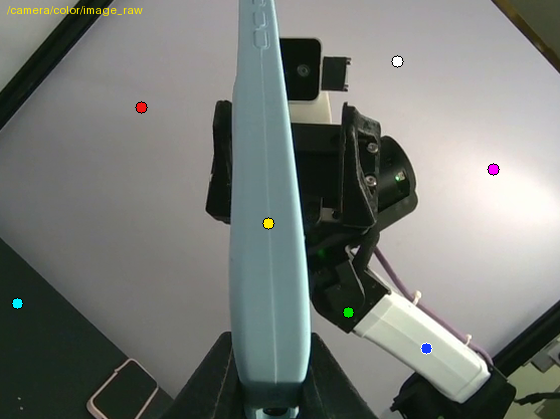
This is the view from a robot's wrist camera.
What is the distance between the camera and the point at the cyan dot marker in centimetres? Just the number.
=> 60.4
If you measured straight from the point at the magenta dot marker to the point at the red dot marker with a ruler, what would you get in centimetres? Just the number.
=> 66.2
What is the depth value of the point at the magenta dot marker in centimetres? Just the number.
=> 73.9
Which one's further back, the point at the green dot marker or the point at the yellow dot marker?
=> point at the green dot marker
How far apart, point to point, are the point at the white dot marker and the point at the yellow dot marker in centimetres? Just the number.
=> 73.0
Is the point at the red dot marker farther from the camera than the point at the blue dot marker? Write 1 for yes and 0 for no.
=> 1
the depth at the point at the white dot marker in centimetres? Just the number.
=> 72.1
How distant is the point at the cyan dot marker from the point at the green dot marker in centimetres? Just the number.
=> 54.5
